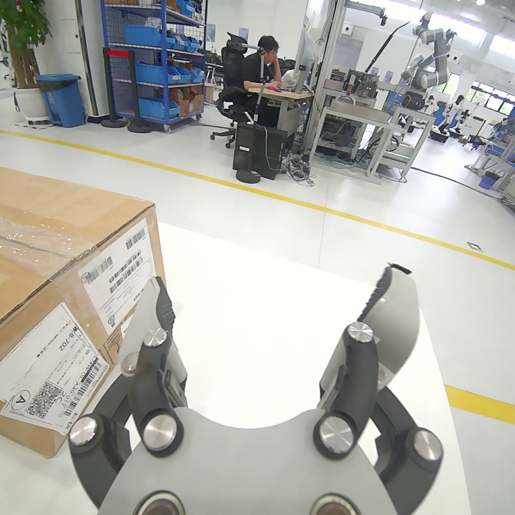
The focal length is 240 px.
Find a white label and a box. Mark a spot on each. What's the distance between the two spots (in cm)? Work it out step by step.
White label: at (48, 378), depth ≈ 20.3 cm
Box: at (50, 265), depth ≈ 18.9 cm
Gap across the image ≈ 9.9 cm
Depth gap = 20.3 − 18.9 = 1.4 cm
Total distance = √(gap across the image² + depth gap²) = √(9.9² + 1.4²) = 10.0 cm
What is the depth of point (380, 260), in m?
1.59
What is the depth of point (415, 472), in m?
0.06
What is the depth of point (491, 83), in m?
4.09
